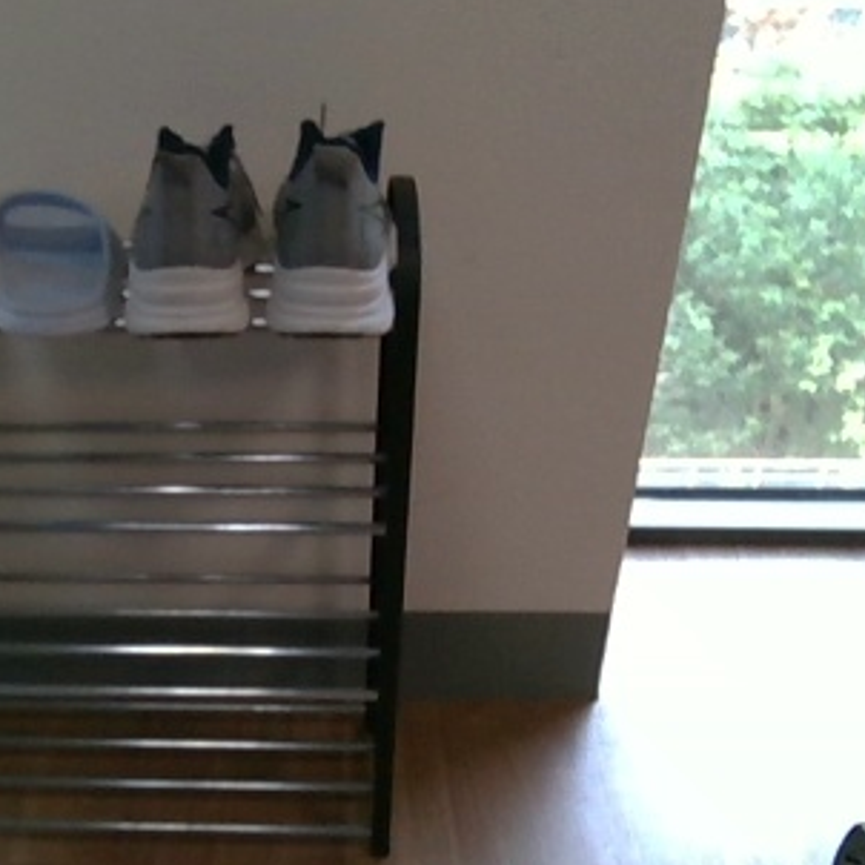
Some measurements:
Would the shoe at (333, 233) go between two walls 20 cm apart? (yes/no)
yes
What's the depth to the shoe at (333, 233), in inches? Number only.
29.2
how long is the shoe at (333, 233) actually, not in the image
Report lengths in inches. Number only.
4.8
